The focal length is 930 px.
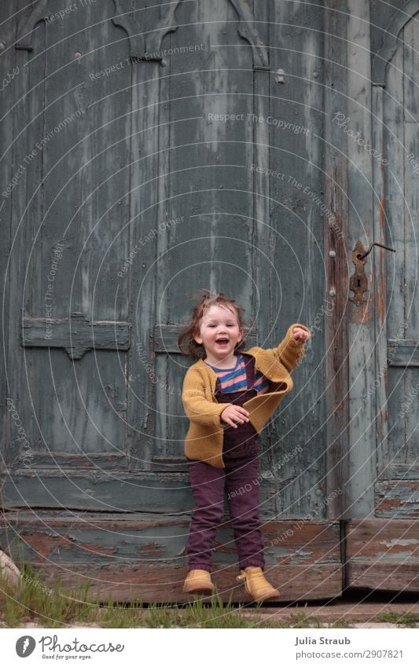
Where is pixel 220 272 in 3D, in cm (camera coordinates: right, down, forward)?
(5, -29, 446)

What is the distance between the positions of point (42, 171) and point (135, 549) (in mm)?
1825

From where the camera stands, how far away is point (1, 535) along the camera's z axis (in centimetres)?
424

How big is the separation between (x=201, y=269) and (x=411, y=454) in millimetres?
1362

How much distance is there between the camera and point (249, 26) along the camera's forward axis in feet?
14.9

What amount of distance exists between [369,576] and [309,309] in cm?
129

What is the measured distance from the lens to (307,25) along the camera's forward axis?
4609 mm

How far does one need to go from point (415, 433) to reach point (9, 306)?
204 cm

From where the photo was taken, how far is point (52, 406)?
435cm

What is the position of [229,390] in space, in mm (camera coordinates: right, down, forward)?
(89, 255, 4199)

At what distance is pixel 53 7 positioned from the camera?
4.47 meters

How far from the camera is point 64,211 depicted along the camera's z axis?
4.43m

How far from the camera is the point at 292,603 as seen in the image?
4.29 meters

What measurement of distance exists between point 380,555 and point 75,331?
178cm

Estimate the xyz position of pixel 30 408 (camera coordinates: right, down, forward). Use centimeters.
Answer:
(-83, 35, 433)

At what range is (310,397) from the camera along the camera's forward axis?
14.7ft

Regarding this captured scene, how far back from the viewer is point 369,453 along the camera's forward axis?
445cm

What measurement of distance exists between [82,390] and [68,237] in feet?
2.38
